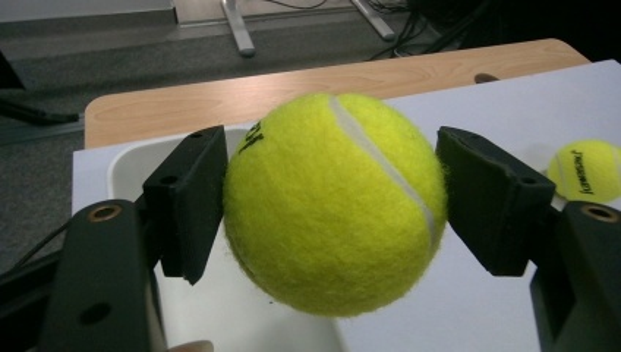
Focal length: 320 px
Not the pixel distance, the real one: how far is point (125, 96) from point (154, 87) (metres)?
about 1.086m
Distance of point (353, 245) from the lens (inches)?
about 2.6in
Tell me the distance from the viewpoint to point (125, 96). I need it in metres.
about 0.380m
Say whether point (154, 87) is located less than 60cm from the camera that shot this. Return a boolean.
false
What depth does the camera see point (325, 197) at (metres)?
about 0.066m
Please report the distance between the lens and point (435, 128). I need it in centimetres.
about 38.7cm
